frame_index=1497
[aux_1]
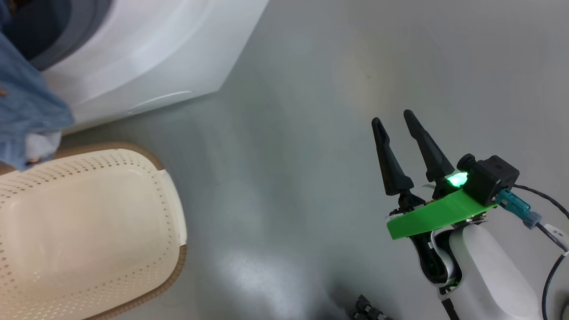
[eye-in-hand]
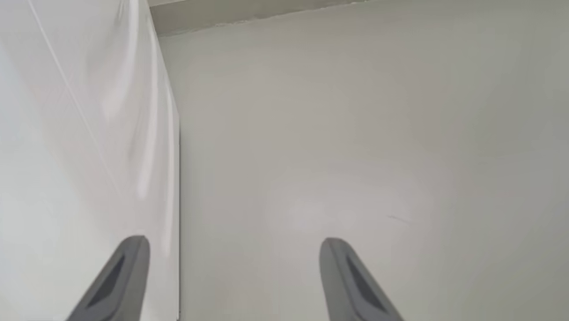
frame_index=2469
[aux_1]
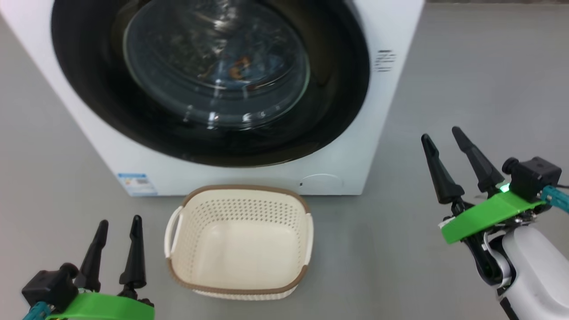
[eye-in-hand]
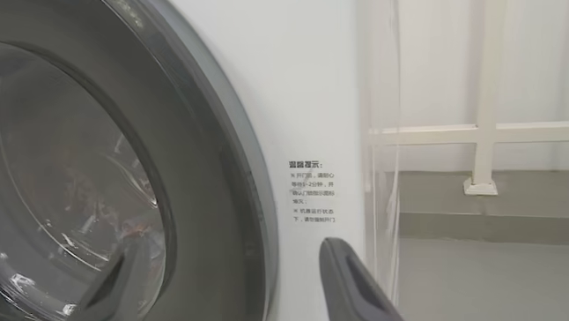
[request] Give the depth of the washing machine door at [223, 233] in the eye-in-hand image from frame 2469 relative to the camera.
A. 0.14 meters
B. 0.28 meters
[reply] B
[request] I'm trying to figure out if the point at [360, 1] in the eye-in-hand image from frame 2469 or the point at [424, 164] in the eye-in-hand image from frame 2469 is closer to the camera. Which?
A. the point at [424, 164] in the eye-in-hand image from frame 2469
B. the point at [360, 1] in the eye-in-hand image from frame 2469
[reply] B
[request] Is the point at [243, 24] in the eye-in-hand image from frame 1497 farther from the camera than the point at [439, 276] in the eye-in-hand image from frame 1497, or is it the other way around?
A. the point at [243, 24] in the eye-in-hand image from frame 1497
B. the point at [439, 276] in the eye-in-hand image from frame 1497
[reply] A
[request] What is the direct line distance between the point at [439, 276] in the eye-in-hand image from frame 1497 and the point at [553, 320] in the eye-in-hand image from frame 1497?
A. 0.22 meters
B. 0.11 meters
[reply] B
